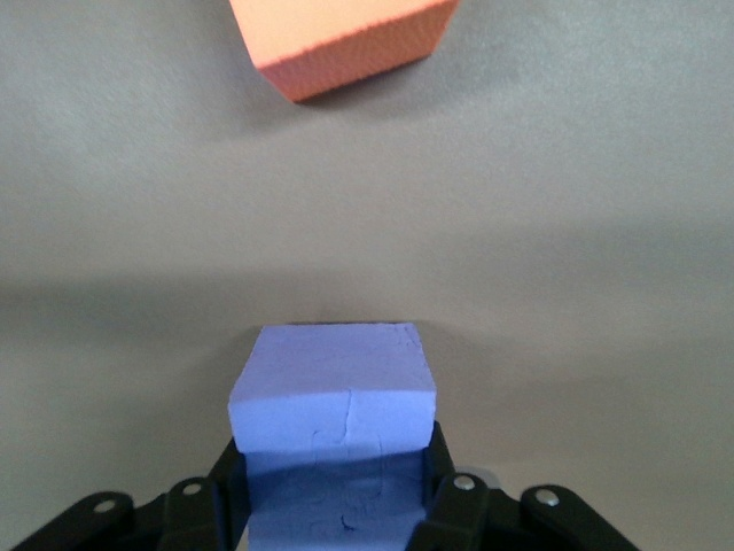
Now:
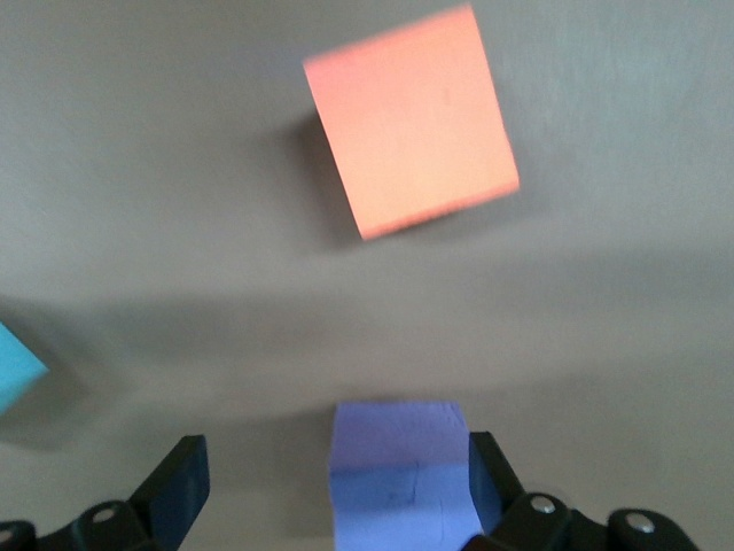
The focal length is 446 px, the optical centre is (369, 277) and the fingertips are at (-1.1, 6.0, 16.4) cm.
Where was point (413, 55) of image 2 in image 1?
out of view
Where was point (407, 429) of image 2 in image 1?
[345, 354]
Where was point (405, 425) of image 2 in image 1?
[343, 348]
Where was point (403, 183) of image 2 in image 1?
out of view
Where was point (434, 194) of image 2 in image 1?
[350, 12]
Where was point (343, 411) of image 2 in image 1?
[267, 335]
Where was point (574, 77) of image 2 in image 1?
out of view
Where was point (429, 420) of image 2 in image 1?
[375, 341]
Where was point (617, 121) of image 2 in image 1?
out of view
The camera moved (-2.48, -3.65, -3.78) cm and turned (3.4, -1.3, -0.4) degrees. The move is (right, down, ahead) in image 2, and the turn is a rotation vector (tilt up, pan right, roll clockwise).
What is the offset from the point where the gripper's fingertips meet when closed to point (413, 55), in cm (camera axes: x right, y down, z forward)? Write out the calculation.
Same point in image 1: out of view, so can't triangulate
Depth ≈ 14.8 cm
Right of the camera = (x − centre x) × depth / focal length = (413 − 369) × 14.8 / 446 = 1.5 cm
Down from the camera = (y − centre y) × depth / focal length = (55 − 277) × 14.8 / 446 = -7.4 cm
From the fingertips = (right, down, depth) − fingertips = (1.5, -7.4, 14.8) − (-1.1, 6.0, 16.4) = (2.6, -13.4, -1.6) cm
Is that point where the fingertips would close? no
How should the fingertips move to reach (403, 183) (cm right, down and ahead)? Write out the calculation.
Same point in image 1: out of view, so can't triangulate
Depth ≈ 15.6 cm
Right of the camera = (x − centre x) × depth / focal length = (403 − 369) × 15.6 / 446 = 1.2 cm
Down from the camera = (y − centre y) × depth / focal length = (183 − 277) × 15.6 / 446 = -3.3 cm
From the fingertips = (right, down, depth) − fingertips = (1.2, -3.3, 15.6) − (-1.1, 6.0, 16.4) = (2.3, -9.3, -0.8) cm
Is that point where the fingertips would close? no
